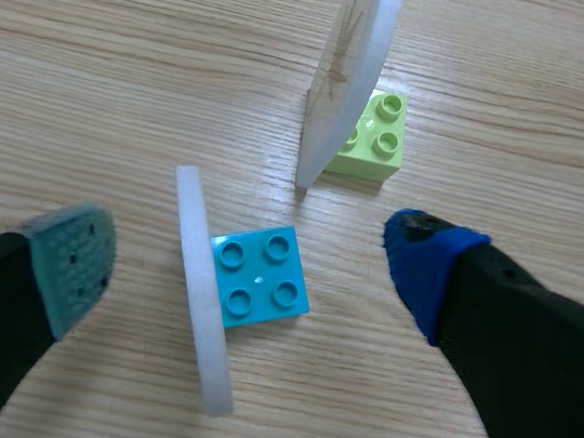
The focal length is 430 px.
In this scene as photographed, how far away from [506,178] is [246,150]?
12.5 centimetres

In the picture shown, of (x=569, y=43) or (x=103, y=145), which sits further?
(x=569, y=43)

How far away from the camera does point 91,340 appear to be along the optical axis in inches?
6.46

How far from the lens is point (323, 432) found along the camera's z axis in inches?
6.60

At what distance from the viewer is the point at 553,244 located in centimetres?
19.9

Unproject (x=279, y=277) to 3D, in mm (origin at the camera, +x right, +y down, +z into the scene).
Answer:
(-4, 21, 152)

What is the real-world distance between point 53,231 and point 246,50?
0.449 ft

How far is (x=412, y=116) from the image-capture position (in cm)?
20.4

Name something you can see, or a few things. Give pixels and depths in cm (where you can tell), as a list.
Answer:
- green brick (373,140): 17.3 cm
- leaf disc (353,63): 11.5 cm
- blue brick (261,277): 15.1 cm
- white disc (202,292)

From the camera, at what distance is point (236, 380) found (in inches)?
6.60

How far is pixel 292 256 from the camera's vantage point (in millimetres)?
153

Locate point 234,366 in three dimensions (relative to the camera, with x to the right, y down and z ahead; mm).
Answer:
(-23, 59, 169)

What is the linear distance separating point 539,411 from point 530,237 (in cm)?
14.4

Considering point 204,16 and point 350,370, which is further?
point 204,16

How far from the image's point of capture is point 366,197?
0.630 feet

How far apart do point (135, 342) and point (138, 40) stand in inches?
5.34

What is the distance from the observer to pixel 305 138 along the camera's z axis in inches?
6.83

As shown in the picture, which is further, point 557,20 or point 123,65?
point 557,20
